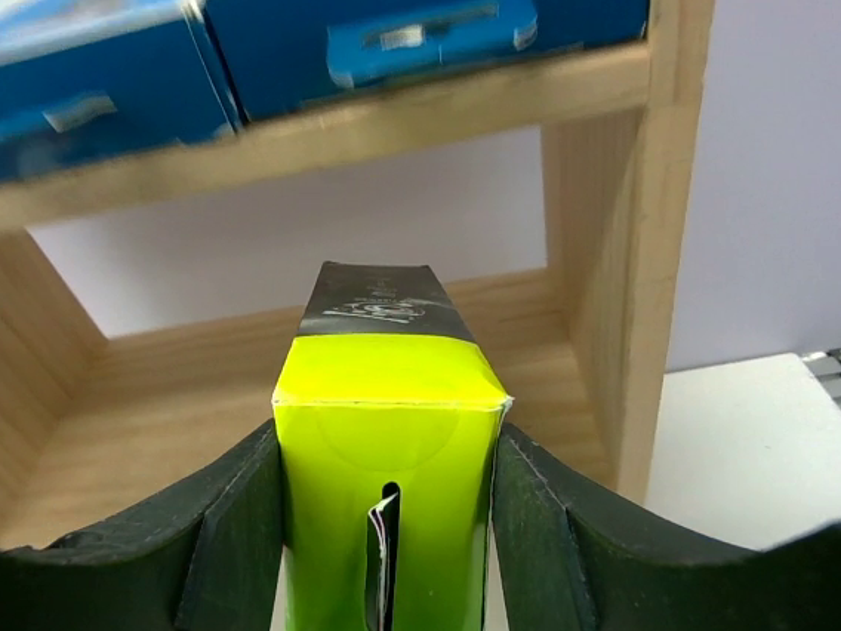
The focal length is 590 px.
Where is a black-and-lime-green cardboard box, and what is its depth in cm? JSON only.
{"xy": [388, 400], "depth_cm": 12.7}
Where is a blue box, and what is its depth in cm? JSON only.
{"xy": [40, 85], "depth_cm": 15.7}
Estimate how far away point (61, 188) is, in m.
0.179
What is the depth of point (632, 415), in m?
0.250
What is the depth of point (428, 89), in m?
0.157
